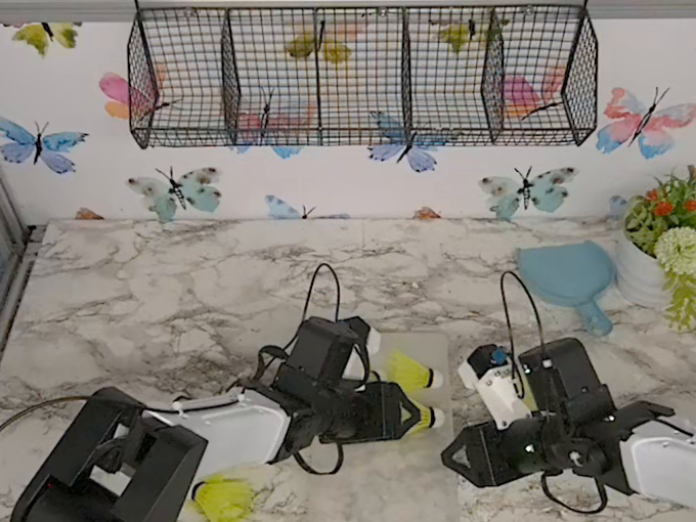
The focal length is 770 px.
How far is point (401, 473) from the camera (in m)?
0.975
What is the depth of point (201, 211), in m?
1.247
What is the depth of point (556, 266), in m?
1.181
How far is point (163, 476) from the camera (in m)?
0.524
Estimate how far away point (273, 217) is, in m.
1.257
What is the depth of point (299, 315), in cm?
113.8
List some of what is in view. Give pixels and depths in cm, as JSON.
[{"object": "white potted artificial plant", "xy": [670, 232], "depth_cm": 102.1}]
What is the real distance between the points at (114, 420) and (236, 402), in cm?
15.5
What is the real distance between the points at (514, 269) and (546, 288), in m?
0.056
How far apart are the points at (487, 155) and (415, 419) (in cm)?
45.1
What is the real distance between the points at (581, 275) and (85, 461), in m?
0.847
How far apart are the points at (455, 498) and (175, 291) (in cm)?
52.0
